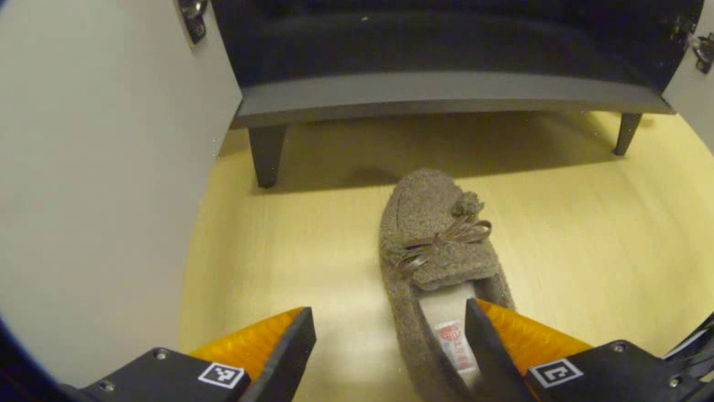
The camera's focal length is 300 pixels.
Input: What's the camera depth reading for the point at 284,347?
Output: 105mm
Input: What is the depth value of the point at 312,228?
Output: 259mm
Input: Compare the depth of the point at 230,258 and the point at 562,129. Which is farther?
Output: the point at 562,129
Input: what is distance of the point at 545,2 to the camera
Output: 272mm
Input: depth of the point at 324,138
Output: 329mm
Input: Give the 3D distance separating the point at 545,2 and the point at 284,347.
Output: 536mm
